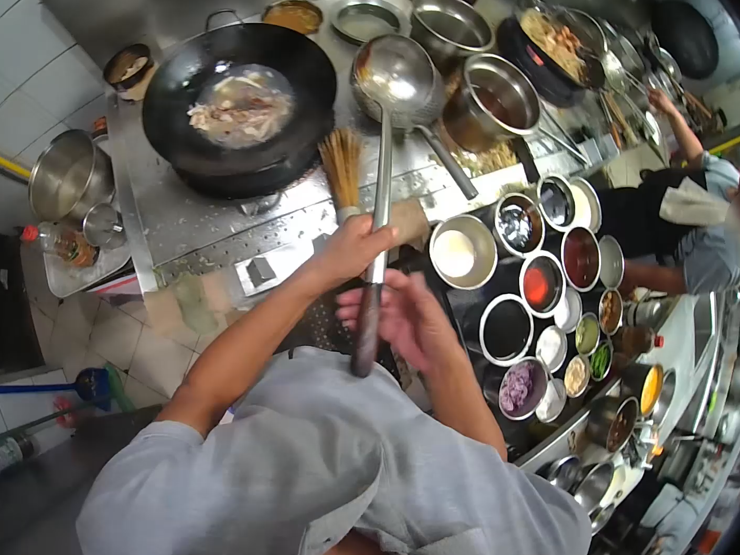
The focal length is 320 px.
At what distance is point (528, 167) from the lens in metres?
0.840

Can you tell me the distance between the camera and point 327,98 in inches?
23.96

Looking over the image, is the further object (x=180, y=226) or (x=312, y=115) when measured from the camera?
(x=180, y=226)

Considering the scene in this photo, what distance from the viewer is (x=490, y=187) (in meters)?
0.824

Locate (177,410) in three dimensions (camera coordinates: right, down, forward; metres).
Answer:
(-0.217, 0.161, 0.305)

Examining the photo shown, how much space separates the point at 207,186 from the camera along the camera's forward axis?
71.6 cm

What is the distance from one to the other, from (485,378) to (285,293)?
637mm

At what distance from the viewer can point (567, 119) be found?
916mm

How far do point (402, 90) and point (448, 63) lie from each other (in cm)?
37.5

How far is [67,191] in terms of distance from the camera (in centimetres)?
63.6

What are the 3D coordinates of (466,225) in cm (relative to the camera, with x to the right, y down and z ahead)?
(23.1, -11.9, 73.6)

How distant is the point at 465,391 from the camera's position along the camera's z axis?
39.9 cm

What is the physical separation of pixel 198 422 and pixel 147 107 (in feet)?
2.106

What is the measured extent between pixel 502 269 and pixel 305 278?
647 millimetres

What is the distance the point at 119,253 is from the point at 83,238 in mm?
116

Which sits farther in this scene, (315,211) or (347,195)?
(315,211)

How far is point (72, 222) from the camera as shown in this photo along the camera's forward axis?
0.538m

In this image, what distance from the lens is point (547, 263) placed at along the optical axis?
74.8cm

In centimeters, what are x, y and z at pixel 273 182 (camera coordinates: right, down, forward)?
(-22.4, -22.7, 71.7)

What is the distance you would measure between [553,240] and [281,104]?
0.757 metres
